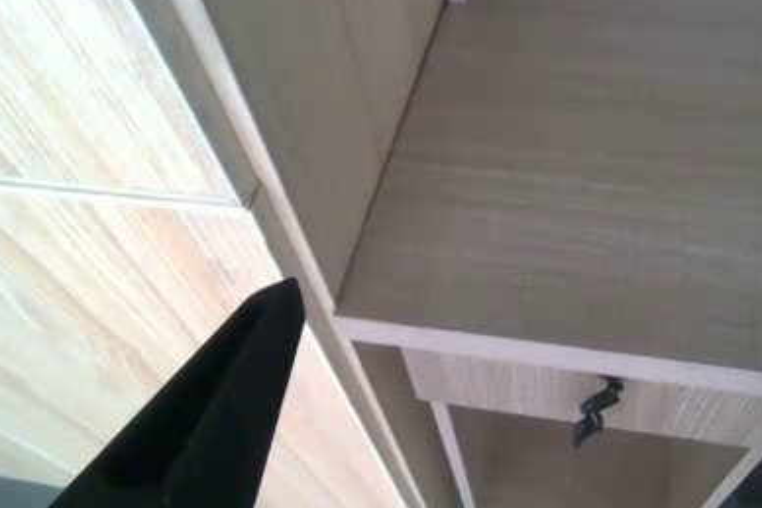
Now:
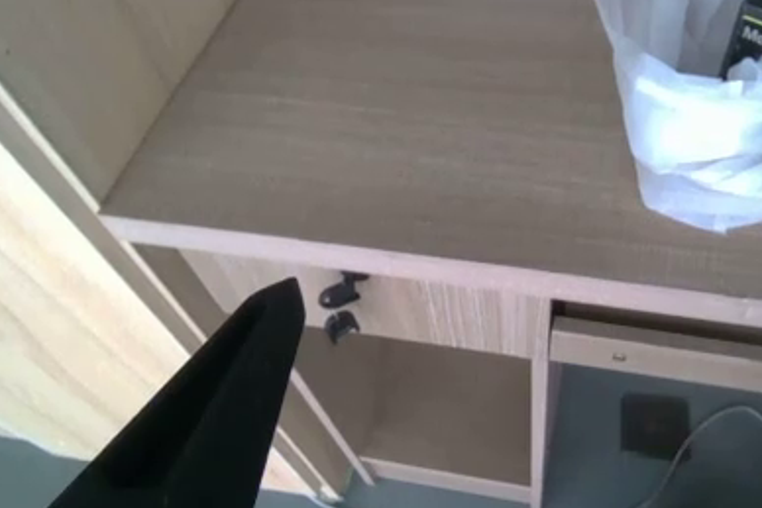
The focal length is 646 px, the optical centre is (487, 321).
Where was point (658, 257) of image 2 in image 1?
out of view
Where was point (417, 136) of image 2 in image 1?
[674, 218]
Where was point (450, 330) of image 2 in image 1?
[690, 425]
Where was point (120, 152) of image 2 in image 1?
[349, 240]
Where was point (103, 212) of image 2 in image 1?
[338, 313]
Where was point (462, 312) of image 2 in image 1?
[720, 411]
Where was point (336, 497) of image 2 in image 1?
out of view
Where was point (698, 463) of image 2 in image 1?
out of view
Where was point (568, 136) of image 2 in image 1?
out of view
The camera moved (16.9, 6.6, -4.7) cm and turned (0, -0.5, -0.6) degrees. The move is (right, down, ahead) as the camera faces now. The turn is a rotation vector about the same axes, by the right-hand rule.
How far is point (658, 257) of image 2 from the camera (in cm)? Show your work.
Match in image 1: out of view, so can't triangulate
Estimated depth ≈ 38.7 cm
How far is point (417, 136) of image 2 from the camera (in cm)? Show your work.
Match in image 1: (674, 218)
Lens distortion: small
With the camera's turn undone = (674, 218) rotated by (0, 0.5, 0.6) degrees = (681, 220)
Parallax in x = 681 − 417 = 264 px
Pixels from centre = 681 − 487 = 194 px
Depth = (focal length × move right − pixels from centre × move ahead) / parallax = (646 × 16.9 − 194 × (-4.7)) / 264 = (10917.4 − (-911.8)) / 264 = 11829.2 / 264 = 44.8 cm
